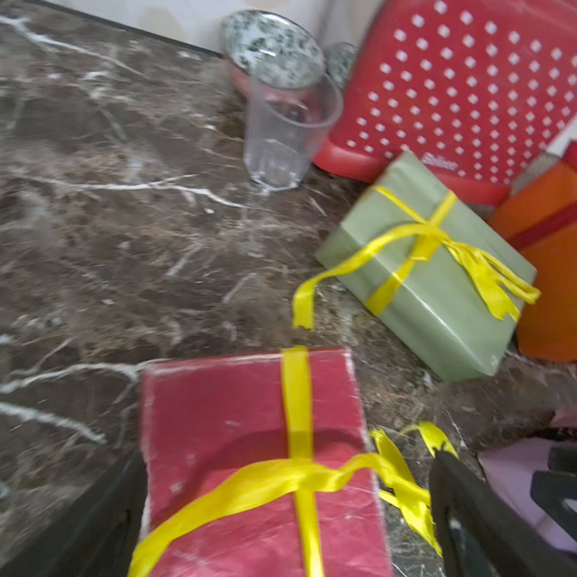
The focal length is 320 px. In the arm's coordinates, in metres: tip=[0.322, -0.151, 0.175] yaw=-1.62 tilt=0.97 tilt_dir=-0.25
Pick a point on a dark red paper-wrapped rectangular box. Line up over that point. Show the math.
Dark red paper-wrapped rectangular box: at (215, 427)
Where the gripper would land: (240, 467)
Error right in the picture ~ -0.014 m
Error up in the picture ~ 0.018 m
Picture right, in the arm's axes = (cos(yaw), sin(yaw)) = (cos(-1.62), sin(-1.62)) = (-0.049, -0.999)
Picture up, in the arm's axes = (-sin(yaw), cos(yaw)) = (0.999, -0.049)
Move = error right * picture right + error up * picture up = -0.014 * (-0.049, -0.999) + 0.018 * (0.999, -0.049) = (0.019, 0.013) m
Goal = tip + move = (0.322, -0.151) + (0.019, 0.013) = (0.341, -0.138) m
Length of the move = sqrt(0.019**2 + 0.013**2) = 0.023 m
Lined up before moving (within 0.02 m)? 0.023 >= 0.02, so no
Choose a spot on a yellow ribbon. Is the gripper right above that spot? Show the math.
Yellow ribbon: at (494, 279)
Where the gripper would land: (240, 467)
Error right in the picture ~ 0.216 m
Error up in the picture ~ 0.136 m
Picture right, in the arm's axes = (cos(yaw), sin(yaw)) = (cos(-1.62), sin(-1.62)) = (-0.049, -0.999)
Picture up, in the arm's axes = (-sin(yaw), cos(yaw)) = (0.999, -0.049)
Move = error right * picture right + error up * picture up = 0.216 * (-0.049, -0.999) + 0.136 * (0.999, -0.049) = (0.125, -0.222) m
Goal = tip + move = (0.322, -0.151) + (0.125, -0.222) = (0.447, -0.373) m
Length of the move = sqrt(0.125**2 + (-0.222)**2) = 0.255 m
Lined up (within 0.02 m)? 0.255 >= 0.02, so no
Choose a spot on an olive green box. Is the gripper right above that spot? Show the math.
Olive green box: at (436, 313)
Where the gripper would land: (240, 467)
Error right in the picture ~ 0.158 m
Error up in the picture ~ 0.104 m
Picture right, in the arm's axes = (cos(yaw), sin(yaw)) = (cos(-1.62), sin(-1.62)) = (-0.049, -0.999)
Picture up, in the arm's axes = (-sin(yaw), cos(yaw)) = (0.999, -0.049)
Move = error right * picture right + error up * picture up = 0.158 * (-0.049, -0.999) + 0.104 * (0.999, -0.049) = (0.096, -0.163) m
Goal = tip + move = (0.322, -0.151) + (0.096, -0.163) = (0.418, -0.314) m
Length of the move = sqrt(0.096**2 + (-0.163)**2) = 0.189 m
Lined up (within 0.02 m)? 0.189 >= 0.02, so no
